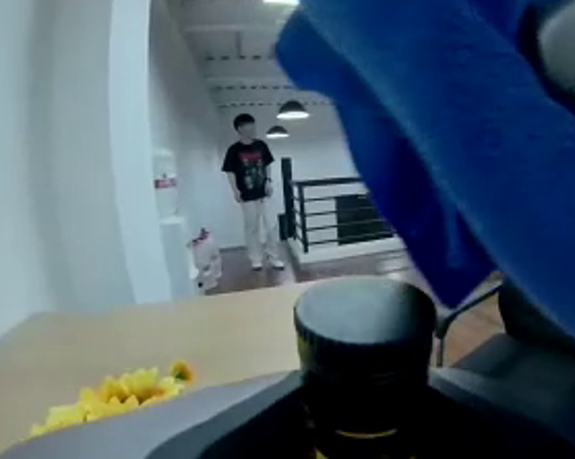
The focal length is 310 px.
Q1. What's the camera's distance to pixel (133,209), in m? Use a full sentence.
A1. Measured from the camera, pixel (133,209) is 1.293 m away.

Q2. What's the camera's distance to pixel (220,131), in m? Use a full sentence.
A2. Pixel (220,131) sits 4.895 m from the camera.

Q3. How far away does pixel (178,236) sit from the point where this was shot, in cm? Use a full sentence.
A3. From the lens, pixel (178,236) is about 194.1 cm away.

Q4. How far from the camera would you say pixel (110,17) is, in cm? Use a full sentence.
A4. Seen from the camera, pixel (110,17) lies at a depth of 100.6 cm.

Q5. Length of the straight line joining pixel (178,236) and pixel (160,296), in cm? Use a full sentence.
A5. Taking depth into account, pixel (178,236) and pixel (160,296) are 52.2 cm apart.

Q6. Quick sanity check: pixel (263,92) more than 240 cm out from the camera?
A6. yes

